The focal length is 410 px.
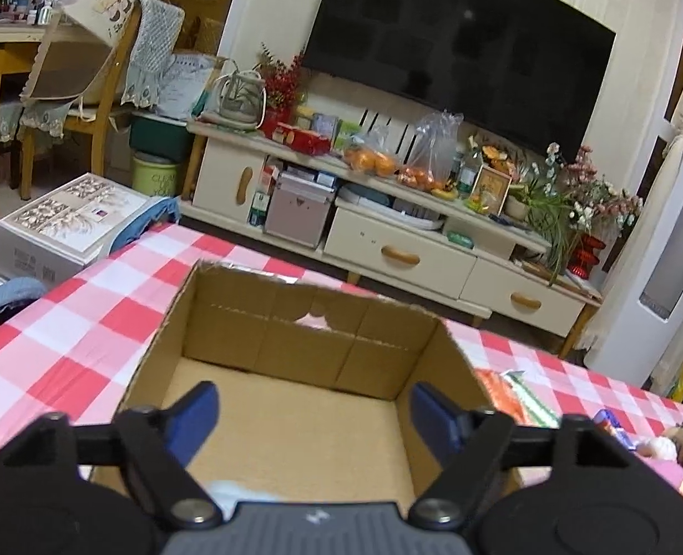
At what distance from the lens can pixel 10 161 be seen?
1.308 m

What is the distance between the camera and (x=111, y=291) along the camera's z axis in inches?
14.95

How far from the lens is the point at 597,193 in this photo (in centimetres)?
146.6

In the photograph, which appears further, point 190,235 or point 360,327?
point 190,235

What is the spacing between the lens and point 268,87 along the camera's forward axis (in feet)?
4.779

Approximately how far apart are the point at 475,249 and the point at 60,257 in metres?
1.310

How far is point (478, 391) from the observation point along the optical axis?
0.257 meters

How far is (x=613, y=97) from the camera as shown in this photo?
1.372 metres

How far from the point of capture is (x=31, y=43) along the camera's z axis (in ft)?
3.188

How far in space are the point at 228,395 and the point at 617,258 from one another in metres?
1.699

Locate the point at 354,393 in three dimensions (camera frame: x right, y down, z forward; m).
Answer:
(0.013, 0.105, 0.369)

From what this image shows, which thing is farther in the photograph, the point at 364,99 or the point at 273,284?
the point at 364,99

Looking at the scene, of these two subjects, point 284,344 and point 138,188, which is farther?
point 138,188

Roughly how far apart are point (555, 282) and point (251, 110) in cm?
132.4

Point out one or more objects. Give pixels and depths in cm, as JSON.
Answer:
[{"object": "red-and-white checked table", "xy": [41, 347], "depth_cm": 27.8}, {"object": "open cardboard box", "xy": [296, 331], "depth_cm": 33.1}, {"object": "TV cabinet", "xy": [375, 214], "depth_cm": 140.6}]

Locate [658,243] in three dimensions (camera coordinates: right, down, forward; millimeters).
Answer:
(1237, -143, 1258)

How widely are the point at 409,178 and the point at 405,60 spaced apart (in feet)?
1.603

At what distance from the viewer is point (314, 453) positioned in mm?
291
